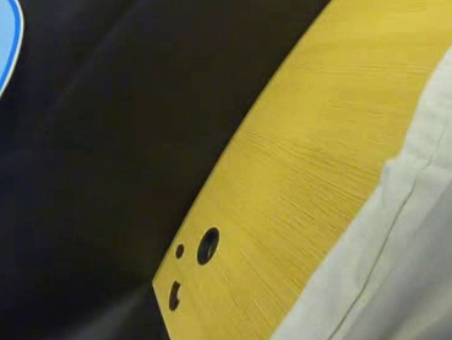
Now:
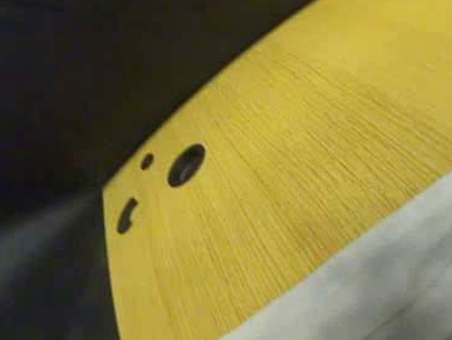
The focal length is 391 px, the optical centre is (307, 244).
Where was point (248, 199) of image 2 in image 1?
[254, 257]
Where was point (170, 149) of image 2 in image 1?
[194, 236]
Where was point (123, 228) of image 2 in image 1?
[173, 306]
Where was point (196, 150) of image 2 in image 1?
[212, 232]
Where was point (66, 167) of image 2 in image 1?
[120, 270]
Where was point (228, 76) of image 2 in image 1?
[221, 166]
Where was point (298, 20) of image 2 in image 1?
[258, 105]
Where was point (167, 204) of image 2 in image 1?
[200, 279]
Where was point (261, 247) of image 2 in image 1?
[268, 288]
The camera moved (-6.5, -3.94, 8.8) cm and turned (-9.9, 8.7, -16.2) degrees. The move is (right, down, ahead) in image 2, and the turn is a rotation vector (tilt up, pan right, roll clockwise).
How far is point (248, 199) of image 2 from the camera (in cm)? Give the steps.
Same point in image 1: (254, 257)
Lens distortion: too large to triangulate
Depth by eye ≈ 32.6 cm
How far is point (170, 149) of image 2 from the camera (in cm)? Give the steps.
Same point in image 1: (194, 236)
Lens distortion: too large to triangulate
Depth by eye ≈ 45.8 cm
